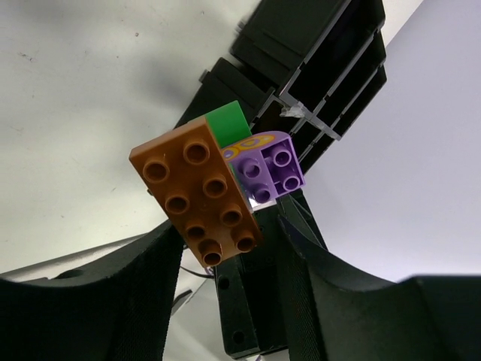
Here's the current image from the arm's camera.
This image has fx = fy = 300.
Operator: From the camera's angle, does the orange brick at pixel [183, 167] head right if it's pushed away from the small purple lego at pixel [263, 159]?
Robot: no
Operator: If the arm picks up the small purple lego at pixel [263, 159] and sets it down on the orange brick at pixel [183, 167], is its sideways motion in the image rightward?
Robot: no
